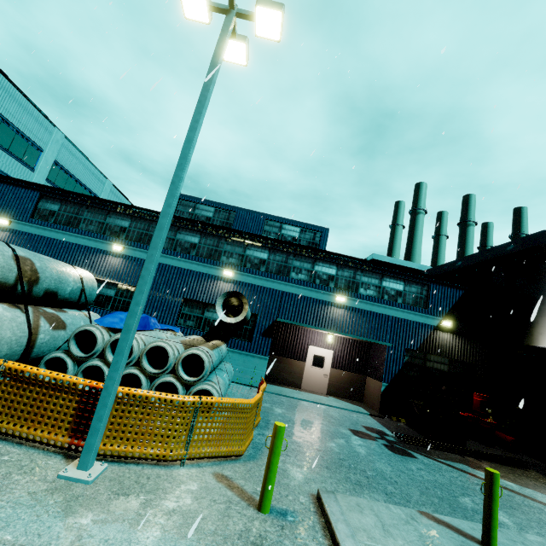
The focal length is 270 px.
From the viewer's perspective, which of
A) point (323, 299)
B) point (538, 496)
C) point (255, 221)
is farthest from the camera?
point (255, 221)

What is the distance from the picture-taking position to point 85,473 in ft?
14.2

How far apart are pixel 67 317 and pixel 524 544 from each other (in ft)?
43.7

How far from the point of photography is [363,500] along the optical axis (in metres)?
5.24

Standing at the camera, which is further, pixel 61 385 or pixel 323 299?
pixel 323 299

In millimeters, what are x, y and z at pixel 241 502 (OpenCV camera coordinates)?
(-523, 3862, 4586)

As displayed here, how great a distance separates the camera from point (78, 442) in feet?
15.7

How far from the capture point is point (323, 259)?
49.9 feet

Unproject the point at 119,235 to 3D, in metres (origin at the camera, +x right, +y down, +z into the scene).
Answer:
(-8.30, -2.06, 14.79)

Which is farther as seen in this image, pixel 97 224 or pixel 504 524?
pixel 97 224

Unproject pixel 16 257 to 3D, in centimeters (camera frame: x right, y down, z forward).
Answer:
(-776, -48, 827)

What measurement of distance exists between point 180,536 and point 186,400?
204cm

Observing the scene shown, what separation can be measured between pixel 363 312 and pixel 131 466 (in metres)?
12.3

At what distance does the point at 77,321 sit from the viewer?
1024cm

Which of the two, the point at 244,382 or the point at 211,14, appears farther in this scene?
the point at 244,382

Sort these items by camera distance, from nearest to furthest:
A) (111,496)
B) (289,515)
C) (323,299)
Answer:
1. (111,496)
2. (289,515)
3. (323,299)

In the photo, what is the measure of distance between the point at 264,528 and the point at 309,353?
12.2m

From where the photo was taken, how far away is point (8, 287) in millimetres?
8039

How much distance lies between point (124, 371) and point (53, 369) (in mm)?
2394

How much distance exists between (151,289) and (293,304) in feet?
24.4

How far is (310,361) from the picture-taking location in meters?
16.0

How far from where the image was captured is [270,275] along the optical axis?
1475 centimetres

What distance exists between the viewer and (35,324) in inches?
322
